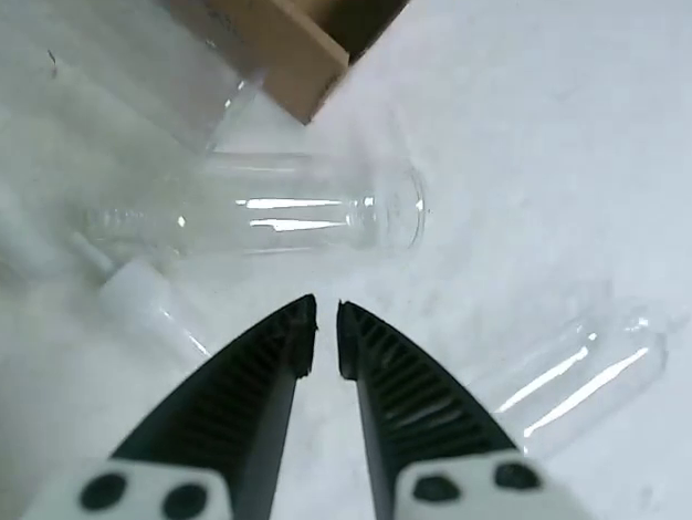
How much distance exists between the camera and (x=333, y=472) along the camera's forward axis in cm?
20.9

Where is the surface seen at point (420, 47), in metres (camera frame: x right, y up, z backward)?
(0.039, 0.110, -0.259)

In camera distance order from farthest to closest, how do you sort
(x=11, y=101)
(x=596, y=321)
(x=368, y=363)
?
1. (x=596, y=321)
2. (x=11, y=101)
3. (x=368, y=363)

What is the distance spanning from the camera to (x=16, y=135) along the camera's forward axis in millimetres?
188

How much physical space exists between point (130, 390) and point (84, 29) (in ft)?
0.47

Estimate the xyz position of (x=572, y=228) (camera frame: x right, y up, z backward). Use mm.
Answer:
(123, 17, -270)

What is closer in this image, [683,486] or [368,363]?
[368,363]

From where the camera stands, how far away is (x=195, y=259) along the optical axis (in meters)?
0.20

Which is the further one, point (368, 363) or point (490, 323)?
point (490, 323)

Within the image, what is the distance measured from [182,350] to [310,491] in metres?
0.08

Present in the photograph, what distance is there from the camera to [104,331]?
0.19 metres

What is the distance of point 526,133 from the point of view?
0.891 feet

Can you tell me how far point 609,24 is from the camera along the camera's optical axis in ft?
1.03

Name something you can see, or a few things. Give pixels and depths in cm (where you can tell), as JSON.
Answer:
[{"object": "cardboard box", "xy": [283, 47], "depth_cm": 17.8}, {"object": "tabletop", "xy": [524, 130], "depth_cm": 27.2}, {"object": "clear bottle", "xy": [271, 218]}]

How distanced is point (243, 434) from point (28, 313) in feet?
0.44

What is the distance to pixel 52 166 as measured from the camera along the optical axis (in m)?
0.19

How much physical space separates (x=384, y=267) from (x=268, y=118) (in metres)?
0.08

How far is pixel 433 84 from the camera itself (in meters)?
0.26
